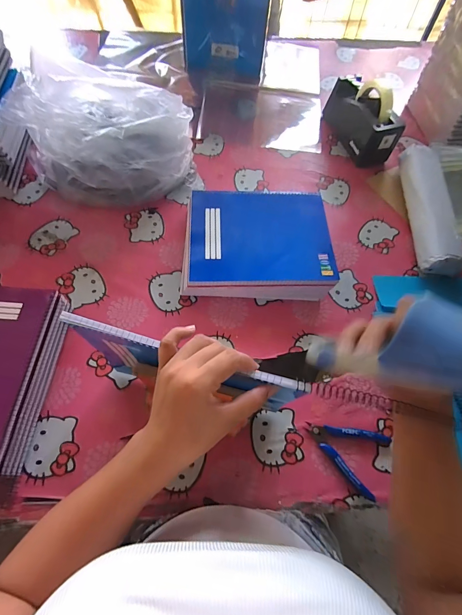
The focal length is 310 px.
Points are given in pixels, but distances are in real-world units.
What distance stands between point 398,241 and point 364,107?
308 mm

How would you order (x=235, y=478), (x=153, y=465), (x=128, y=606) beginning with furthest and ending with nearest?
(x=235, y=478), (x=153, y=465), (x=128, y=606)

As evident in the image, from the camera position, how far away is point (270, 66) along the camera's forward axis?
1260mm

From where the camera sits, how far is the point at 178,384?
0.248 metres

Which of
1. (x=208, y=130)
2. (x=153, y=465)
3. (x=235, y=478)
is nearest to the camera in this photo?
(x=153, y=465)

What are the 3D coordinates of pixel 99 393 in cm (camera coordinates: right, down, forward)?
(-19.9, 13.1, 47.5)

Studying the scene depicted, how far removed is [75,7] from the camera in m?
1.395

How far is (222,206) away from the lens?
22.78 inches

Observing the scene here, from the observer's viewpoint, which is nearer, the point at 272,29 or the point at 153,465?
the point at 153,465

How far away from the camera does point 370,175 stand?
715mm

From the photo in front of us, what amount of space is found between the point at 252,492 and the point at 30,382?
0.339 m

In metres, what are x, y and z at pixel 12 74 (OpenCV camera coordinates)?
(-0.434, -0.462, 0.622)

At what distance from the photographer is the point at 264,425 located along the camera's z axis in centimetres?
46.6

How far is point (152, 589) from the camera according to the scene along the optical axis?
0.188 meters

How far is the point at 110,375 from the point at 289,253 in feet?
1.177

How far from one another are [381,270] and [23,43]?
1.928 m

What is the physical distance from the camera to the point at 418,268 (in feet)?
1.964

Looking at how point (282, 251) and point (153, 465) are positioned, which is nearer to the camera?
point (153, 465)

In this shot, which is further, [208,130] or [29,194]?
[208,130]

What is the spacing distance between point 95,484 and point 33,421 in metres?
0.229

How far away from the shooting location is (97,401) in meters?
0.470

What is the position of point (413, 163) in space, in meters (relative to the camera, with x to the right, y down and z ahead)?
(0.377, -0.297, 0.647)

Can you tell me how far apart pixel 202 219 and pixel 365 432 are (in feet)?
1.431
